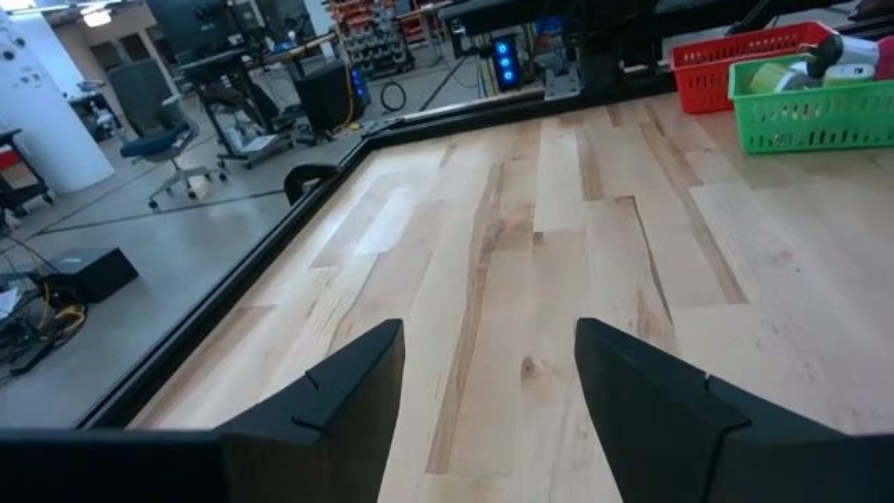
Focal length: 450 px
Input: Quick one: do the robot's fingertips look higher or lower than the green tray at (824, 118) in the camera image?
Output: lower
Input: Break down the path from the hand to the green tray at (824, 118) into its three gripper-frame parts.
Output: right: 29.0 centimeters, up: 3.7 centimeters and forward: 28.1 centimeters
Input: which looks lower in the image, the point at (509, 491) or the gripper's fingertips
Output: the point at (509, 491)
